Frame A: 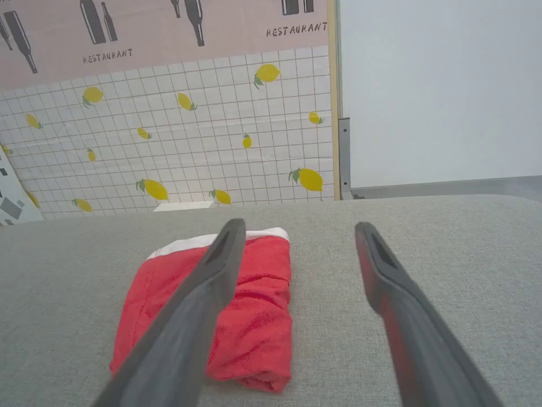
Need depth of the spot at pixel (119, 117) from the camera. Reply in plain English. Approximately 96.4 cm.
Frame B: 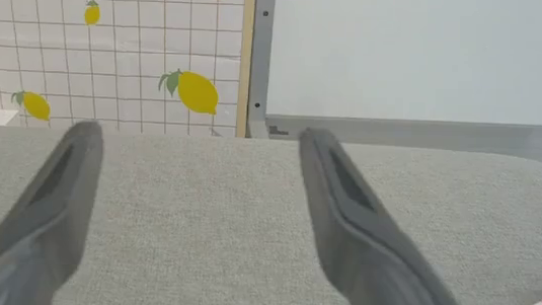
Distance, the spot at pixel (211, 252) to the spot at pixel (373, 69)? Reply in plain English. Around 84.6 cm.
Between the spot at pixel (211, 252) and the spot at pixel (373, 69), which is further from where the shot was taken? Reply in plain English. The spot at pixel (373, 69) is the more distant one.
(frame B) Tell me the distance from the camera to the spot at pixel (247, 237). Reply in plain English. It's 35.0 cm away.
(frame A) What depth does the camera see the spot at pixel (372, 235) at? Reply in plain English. Looks like 9.4 cm.
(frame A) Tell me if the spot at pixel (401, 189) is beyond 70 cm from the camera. yes
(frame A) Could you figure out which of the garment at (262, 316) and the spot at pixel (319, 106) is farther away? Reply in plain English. The spot at pixel (319, 106) is farther.
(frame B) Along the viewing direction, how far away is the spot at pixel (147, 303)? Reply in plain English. Close to 28.9 cm.
